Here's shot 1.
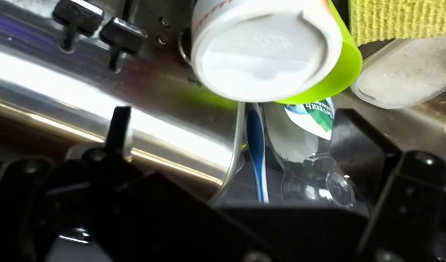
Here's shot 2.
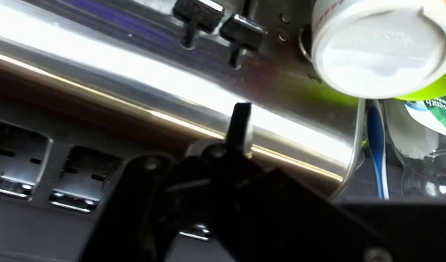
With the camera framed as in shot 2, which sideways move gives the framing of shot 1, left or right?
right
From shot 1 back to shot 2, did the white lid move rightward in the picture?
yes
